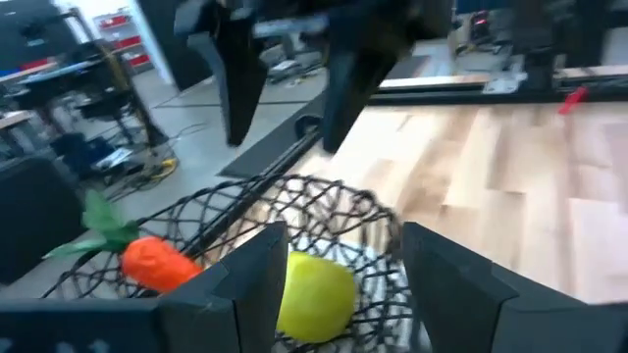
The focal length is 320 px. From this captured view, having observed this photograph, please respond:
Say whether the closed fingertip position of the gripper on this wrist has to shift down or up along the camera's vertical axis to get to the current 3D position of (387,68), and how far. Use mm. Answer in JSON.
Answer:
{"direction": "up", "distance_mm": 84}

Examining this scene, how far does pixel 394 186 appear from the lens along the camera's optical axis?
1.628 feet

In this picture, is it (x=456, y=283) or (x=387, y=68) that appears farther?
(x=387, y=68)

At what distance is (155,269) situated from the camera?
0.31 metres

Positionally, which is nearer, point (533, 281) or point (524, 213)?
point (533, 281)

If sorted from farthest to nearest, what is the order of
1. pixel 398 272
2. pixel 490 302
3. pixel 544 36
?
pixel 544 36 > pixel 398 272 > pixel 490 302

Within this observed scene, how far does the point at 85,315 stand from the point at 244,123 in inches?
8.58

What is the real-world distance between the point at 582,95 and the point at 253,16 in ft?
2.17

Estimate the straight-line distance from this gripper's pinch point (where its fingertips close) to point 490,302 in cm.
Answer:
5.5

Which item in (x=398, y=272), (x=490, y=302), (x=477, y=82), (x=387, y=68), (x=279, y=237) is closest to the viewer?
(x=490, y=302)

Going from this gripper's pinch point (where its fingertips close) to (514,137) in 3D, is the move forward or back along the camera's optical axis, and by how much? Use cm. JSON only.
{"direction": "forward", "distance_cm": 43.6}

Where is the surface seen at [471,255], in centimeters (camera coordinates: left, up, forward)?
(-3.8, -1.8, 7.8)

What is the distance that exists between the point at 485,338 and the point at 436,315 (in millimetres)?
20

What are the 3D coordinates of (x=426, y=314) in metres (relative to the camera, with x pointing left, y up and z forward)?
(-0.030, -0.037, 0.087)

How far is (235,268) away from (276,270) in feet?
0.06

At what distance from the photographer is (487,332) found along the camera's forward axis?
0.06 m

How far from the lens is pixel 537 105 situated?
625 millimetres

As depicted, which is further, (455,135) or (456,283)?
(455,135)

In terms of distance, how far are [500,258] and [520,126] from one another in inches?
13.64

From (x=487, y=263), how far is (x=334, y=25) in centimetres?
14.4

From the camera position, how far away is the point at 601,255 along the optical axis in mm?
321

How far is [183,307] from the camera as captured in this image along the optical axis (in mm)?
39

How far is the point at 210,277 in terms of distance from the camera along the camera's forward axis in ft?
0.22

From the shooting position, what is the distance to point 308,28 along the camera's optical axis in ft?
0.55

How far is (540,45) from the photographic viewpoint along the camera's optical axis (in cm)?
52.3

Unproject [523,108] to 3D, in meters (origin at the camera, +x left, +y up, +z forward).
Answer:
(-0.416, 0.145, 0.633)

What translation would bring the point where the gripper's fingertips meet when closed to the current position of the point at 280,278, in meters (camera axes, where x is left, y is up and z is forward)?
(0.020, -0.009, -0.019)
